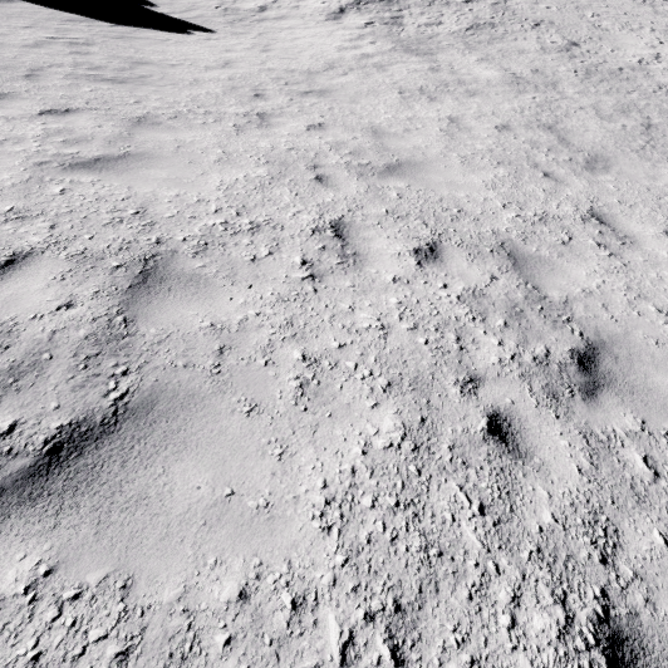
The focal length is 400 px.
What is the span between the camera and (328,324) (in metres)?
3.48

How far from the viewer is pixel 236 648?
1.77m

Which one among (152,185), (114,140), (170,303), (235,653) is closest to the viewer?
(235,653)

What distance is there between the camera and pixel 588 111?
33.7ft

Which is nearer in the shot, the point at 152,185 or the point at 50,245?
the point at 50,245

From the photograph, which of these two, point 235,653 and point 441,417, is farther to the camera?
point 441,417

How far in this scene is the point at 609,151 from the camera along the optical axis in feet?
27.3

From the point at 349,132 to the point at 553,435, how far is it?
639 cm

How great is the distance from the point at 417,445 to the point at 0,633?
2307 millimetres

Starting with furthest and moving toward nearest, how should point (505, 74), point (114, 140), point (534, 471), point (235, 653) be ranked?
point (505, 74) > point (114, 140) > point (534, 471) > point (235, 653)

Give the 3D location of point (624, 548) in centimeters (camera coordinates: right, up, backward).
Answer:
(176, -130, -250)

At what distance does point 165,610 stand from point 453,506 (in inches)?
65.2

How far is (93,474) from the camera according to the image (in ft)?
7.09

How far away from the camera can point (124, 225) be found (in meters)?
3.96

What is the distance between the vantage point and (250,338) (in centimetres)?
320

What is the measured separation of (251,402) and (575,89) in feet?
44.1

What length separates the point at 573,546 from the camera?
2440 millimetres

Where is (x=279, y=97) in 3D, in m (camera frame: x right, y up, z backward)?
(-1.18, 5.05, -8.55)

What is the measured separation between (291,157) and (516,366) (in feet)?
14.8

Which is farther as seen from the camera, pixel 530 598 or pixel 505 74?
pixel 505 74

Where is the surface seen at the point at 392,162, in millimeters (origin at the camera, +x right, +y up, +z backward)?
(944, 2806, -6629)

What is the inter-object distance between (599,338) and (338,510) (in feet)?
10.8

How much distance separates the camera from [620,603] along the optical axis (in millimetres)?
2262
